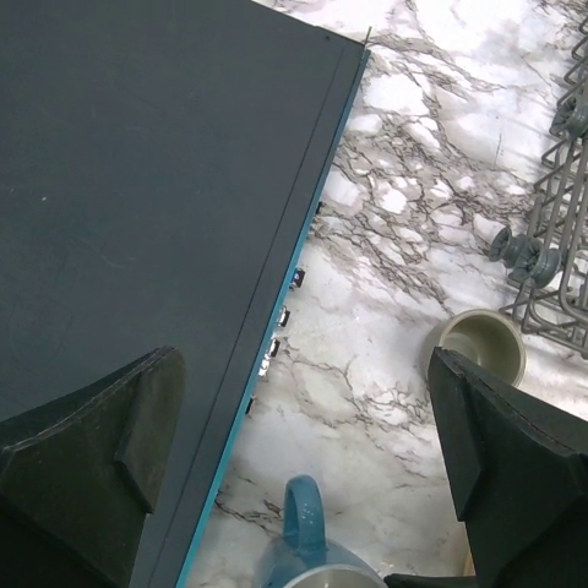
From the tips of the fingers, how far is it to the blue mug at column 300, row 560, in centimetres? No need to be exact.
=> Approximately 16 centimetres
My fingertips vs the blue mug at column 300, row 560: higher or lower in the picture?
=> Higher
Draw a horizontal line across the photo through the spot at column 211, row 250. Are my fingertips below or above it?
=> Below
